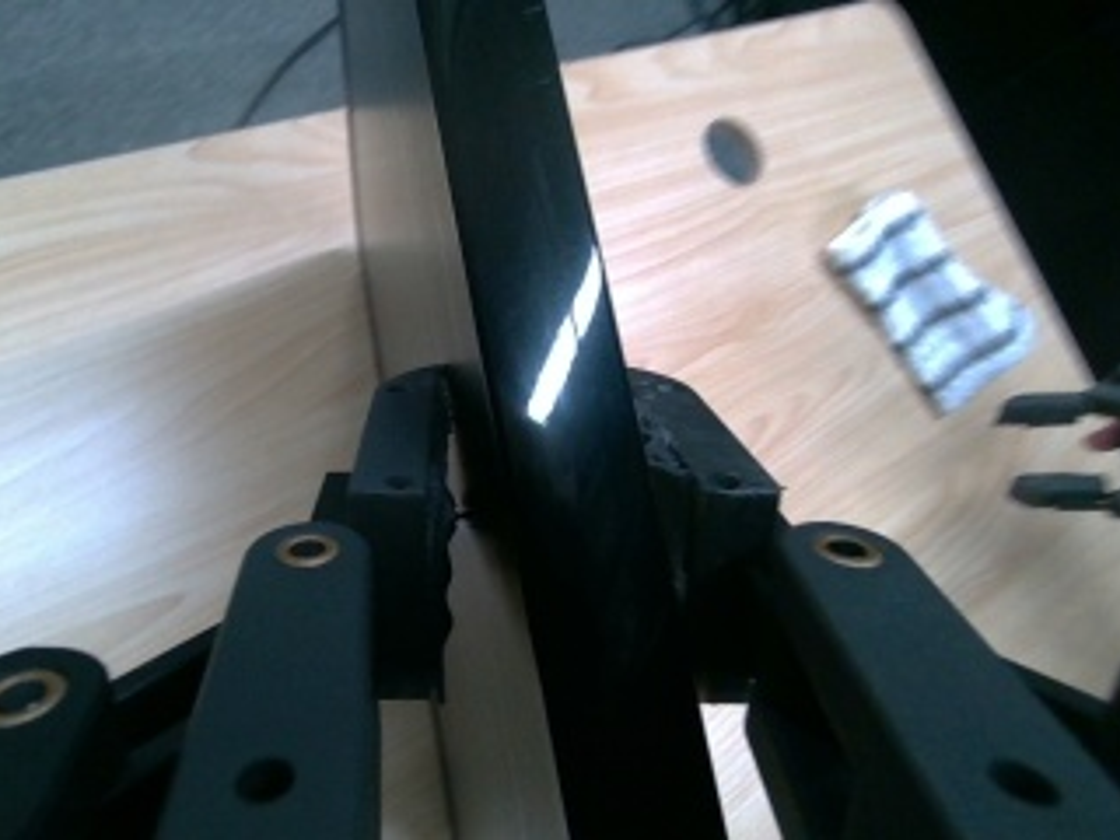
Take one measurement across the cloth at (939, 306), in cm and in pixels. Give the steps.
Real span ~ 14.5 cm
Edges: (861, 210), (996, 376)
Span in the image = sqrt((996 - 861)**2 + (376 - 210)**2) = 214 px
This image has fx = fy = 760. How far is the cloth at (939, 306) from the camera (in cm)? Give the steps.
Distance = focal length * real span / span in the image = 760 * 14.5 / 214 = 51.5 cm
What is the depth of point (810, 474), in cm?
46.5
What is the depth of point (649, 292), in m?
0.449
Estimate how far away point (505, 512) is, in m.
0.078
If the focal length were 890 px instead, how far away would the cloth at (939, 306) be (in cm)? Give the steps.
Distance = focal length * real span / span in the image = 890 * 14.5 / 214 = 60.3 cm
